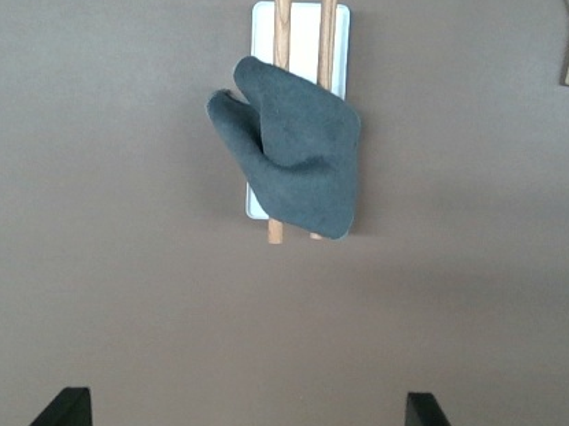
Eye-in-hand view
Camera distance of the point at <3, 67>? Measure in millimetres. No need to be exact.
605 mm
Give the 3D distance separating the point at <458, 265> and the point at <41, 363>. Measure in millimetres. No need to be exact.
532 mm
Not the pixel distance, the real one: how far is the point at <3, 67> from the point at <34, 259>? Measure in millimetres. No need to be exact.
227 mm
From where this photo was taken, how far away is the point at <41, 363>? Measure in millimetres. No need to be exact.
666 mm
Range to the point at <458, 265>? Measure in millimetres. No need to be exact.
634 mm
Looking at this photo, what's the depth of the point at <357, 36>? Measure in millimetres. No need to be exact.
592 mm
